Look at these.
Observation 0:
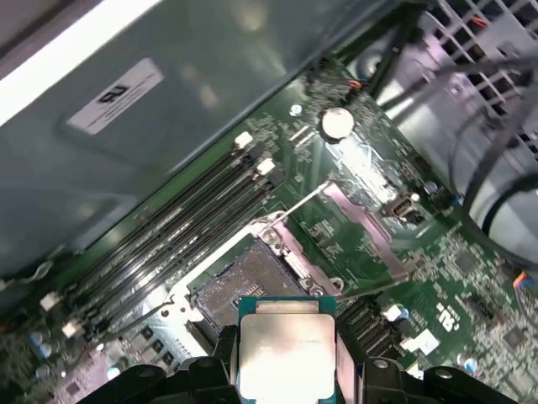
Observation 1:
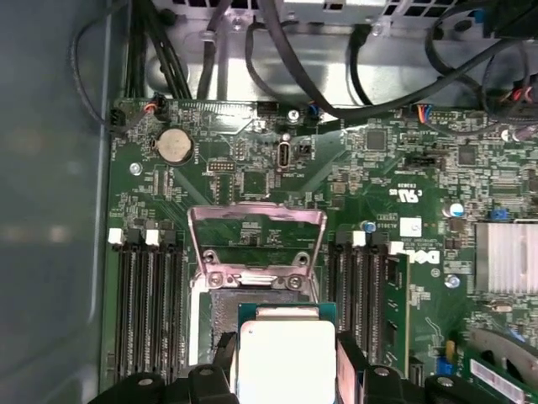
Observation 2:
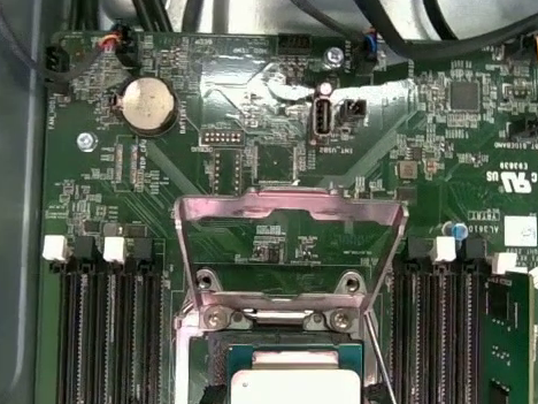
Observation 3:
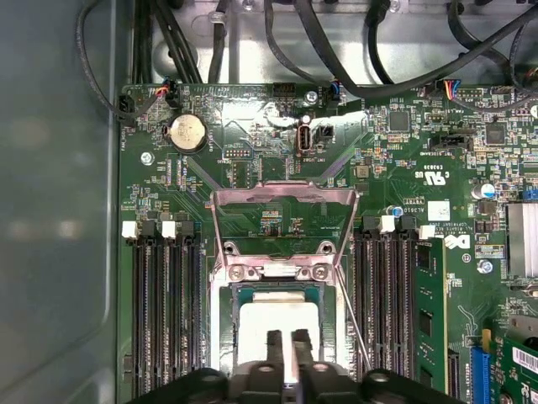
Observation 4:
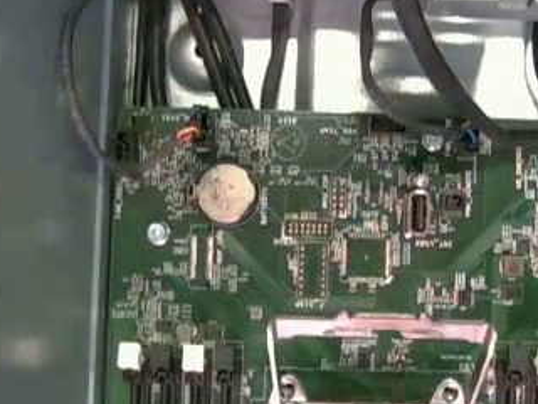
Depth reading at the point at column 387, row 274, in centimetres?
about 23.0 cm
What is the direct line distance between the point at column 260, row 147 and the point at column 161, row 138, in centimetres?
about 3.5 cm
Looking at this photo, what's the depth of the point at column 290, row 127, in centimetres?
about 23.9 cm
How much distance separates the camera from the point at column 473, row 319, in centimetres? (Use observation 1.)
about 20.5 cm
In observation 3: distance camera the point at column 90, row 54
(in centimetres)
about 16.5 cm
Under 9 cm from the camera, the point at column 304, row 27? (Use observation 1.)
no
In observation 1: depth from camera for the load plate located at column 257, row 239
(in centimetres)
about 20.4 cm
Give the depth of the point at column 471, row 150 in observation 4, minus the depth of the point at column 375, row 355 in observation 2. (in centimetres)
4.7 cm
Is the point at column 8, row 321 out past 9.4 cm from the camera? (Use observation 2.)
yes
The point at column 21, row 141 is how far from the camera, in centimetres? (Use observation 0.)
about 8.7 cm
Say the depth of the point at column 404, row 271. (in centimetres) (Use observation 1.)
about 17.4 cm
